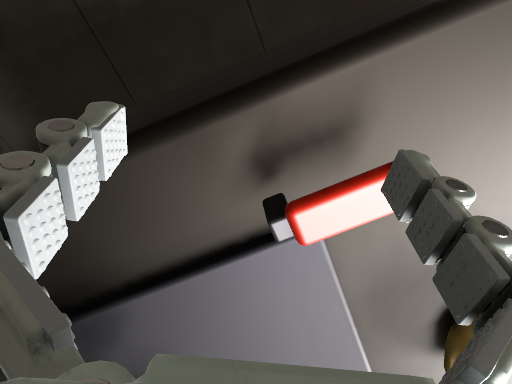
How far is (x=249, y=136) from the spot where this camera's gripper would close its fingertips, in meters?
0.100

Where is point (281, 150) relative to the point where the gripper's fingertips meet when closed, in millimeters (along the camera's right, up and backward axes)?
(16, 13, -106)

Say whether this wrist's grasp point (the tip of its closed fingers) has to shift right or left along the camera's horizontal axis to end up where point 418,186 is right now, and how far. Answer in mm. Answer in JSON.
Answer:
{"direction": "right", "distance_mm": 60}

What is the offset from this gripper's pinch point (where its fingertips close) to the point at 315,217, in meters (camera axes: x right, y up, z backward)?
(0.034, -0.034, -0.064)

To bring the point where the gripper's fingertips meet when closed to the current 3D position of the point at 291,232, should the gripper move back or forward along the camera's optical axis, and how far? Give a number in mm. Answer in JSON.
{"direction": "forward", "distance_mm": 77}

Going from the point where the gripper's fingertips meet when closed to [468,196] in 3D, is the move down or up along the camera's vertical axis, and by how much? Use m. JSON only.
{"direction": "down", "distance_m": 0.020}

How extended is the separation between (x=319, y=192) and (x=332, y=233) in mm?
31

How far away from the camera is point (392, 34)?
224mm

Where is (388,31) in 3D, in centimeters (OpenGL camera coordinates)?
(8.8, 10.6, -22.5)

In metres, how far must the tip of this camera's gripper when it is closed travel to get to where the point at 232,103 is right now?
0.098

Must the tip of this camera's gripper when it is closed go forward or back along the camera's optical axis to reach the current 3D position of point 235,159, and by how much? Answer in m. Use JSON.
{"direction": "forward", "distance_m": 0.105}

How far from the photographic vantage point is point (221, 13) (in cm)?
89.2

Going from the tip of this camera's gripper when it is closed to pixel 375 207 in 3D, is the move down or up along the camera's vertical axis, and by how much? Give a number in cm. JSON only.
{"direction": "down", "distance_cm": 2.8}

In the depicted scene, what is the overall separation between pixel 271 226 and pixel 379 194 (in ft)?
0.231

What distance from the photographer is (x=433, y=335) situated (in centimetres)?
41.2

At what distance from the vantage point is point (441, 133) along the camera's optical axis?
0.868 ft

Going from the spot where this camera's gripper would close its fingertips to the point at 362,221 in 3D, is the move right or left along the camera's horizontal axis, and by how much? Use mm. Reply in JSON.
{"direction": "right", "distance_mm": 66}

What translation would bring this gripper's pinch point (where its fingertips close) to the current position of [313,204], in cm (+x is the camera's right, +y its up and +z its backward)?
(3.2, -2.6, -6.1)

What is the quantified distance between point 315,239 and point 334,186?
38mm

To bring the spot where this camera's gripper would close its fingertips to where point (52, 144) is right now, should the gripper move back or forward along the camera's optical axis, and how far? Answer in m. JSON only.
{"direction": "back", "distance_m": 0.042}
